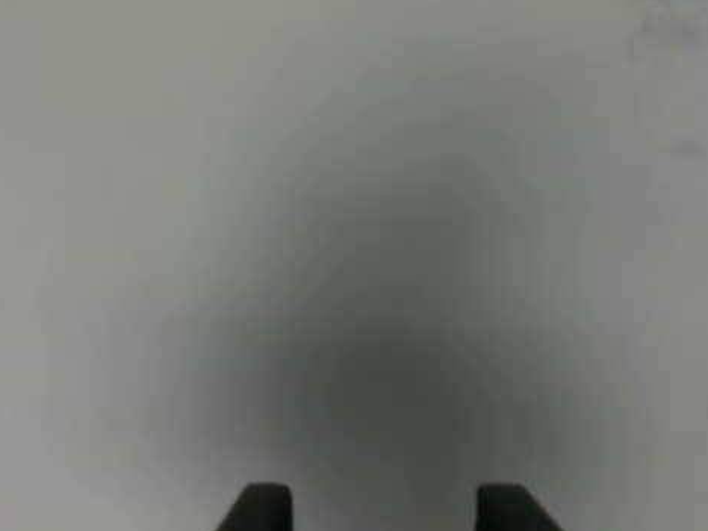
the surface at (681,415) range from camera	0.321 m
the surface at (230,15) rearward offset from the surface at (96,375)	0.051 m
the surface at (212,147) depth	0.350 m
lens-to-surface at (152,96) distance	0.356 m
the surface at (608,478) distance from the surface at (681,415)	0.035 m
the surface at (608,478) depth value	0.314 m
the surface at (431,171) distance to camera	0.349 m
